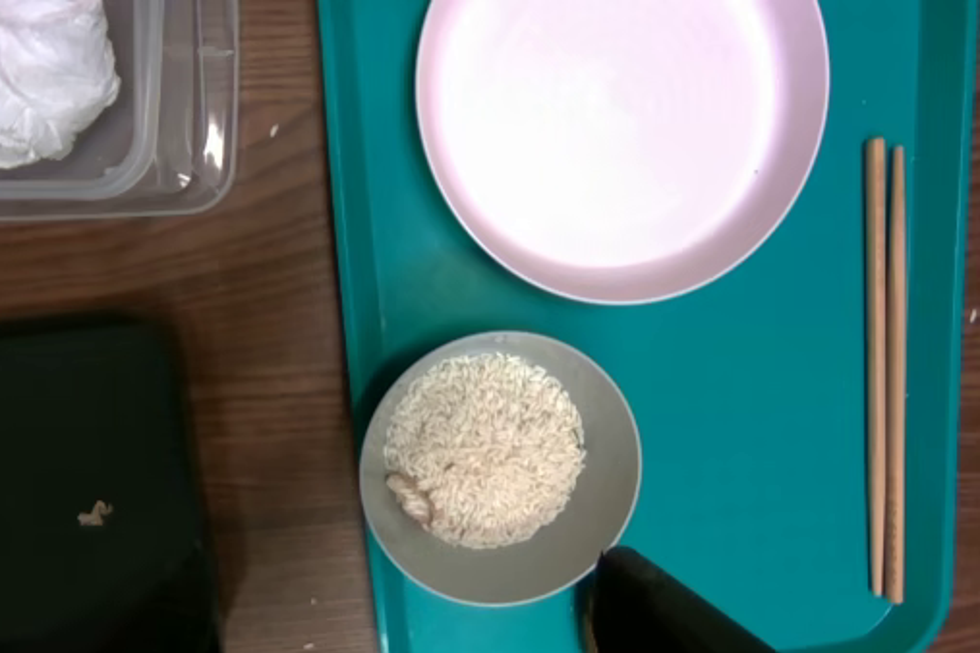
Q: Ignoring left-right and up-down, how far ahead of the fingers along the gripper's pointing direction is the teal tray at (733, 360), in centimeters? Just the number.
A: 21.1
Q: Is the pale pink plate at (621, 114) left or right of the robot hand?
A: right
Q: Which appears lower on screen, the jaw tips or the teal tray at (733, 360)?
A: the jaw tips
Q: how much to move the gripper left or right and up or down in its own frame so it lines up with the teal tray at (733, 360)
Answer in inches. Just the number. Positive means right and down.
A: +6.5, +2.8
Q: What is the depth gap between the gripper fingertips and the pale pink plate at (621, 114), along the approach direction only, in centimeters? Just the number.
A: 24.0
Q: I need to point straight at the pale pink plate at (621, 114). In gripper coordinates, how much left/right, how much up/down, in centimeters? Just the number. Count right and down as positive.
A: +10.0, -4.2
